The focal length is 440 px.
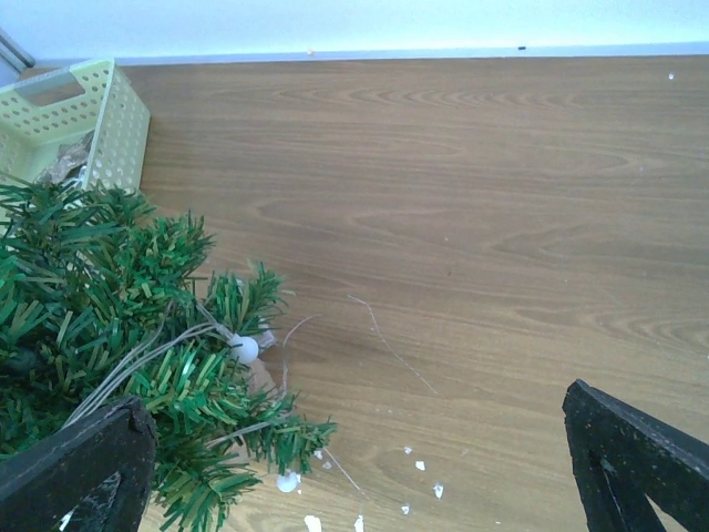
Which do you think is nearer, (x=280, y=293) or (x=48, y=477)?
(x=48, y=477)

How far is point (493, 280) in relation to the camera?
0.372 meters

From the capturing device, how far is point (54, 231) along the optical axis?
0.194m

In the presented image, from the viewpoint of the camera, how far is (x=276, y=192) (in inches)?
18.57

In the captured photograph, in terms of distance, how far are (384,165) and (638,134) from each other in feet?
0.789

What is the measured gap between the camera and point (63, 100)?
1.820 ft

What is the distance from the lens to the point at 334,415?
35.4cm

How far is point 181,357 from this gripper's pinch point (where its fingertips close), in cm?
13.8

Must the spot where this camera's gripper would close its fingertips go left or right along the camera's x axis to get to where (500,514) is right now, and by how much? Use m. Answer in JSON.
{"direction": "right", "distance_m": 0.099}

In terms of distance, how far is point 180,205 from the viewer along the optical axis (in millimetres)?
496

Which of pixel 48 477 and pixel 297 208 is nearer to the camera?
pixel 48 477

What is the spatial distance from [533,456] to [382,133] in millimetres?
341

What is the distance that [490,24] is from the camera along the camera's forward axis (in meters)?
0.491

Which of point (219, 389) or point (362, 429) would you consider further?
point (362, 429)

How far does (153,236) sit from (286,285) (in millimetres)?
202

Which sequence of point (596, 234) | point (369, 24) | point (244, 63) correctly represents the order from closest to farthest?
point (596, 234) < point (369, 24) < point (244, 63)

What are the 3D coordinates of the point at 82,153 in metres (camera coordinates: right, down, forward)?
(-0.351, -0.146, 0.550)

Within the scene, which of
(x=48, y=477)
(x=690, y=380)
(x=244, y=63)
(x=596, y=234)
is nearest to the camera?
(x=48, y=477)

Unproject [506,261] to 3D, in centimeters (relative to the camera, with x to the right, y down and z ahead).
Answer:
(13.1, -0.6, 37.8)

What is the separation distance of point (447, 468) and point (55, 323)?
0.268 meters

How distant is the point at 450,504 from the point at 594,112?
0.381 m

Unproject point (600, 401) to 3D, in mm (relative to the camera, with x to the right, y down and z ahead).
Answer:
(46, 25, 81)

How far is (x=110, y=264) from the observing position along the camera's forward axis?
0.211 metres

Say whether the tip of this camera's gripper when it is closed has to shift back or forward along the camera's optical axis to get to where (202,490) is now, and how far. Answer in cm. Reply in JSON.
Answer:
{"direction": "forward", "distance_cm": 9.6}

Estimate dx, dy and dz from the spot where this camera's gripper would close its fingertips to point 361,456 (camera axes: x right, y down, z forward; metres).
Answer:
(0.004, 0.113, 0.240)

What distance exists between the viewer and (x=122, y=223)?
0.223 meters

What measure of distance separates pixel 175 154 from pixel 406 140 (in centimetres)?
28.8
